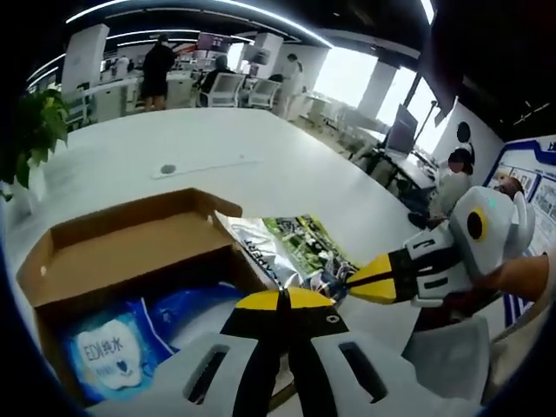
> Find the distance between the point at <381, 102> and the camera. Report lengths in cm. Round it. Reply in plain English.
It's about 362 cm away.
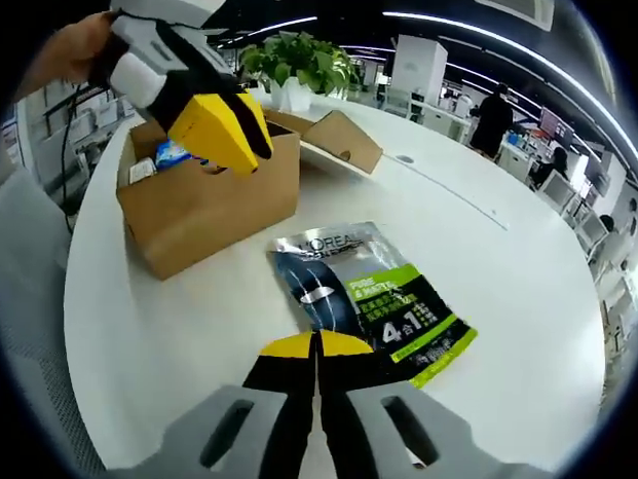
> Find the distance between the point at <391, 70> and the camera. Report lengths in cm. Round it. Reply in plain English.
It's about 400 cm away.
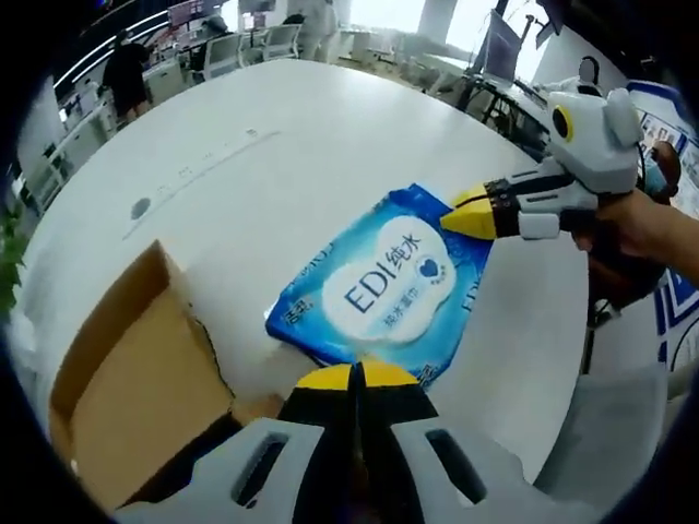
> Find the distance between the point at <331, 118> and the camera. Report lengths in cm. Round it. Reply in plain English.
It's about 35 cm away.
